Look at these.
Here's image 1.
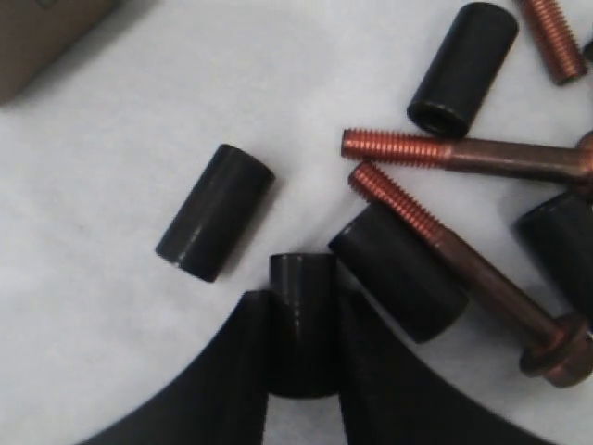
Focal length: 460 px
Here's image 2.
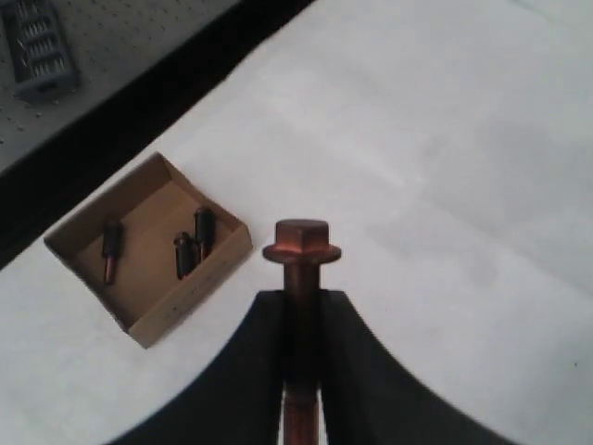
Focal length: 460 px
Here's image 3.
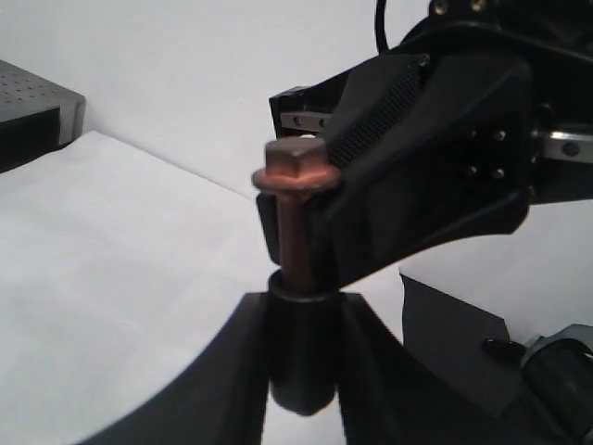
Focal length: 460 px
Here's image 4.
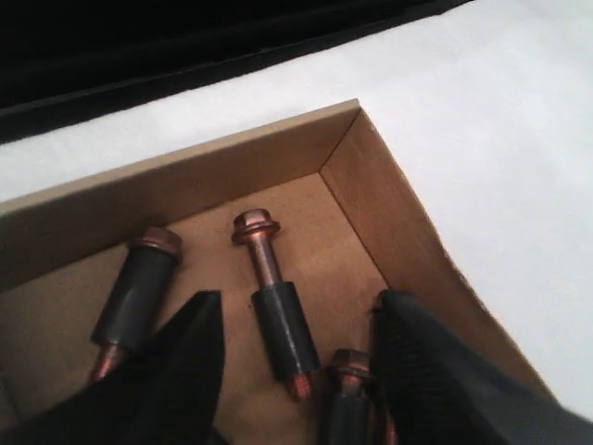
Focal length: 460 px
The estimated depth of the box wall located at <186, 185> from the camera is 153 millimetres.
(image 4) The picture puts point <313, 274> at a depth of 195 millimetres.
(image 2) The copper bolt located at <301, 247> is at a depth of 109 millimetres.
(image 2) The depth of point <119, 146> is 590 millimetres.
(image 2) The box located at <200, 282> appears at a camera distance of 456 millimetres.
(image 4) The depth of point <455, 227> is 237 millimetres.
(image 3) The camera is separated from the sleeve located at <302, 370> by 103 millimetres.
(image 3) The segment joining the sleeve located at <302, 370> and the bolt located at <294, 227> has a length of 33 millimetres.
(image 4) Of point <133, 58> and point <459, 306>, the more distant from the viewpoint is point <133, 58>.
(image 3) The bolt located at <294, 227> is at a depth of 96 millimetres.
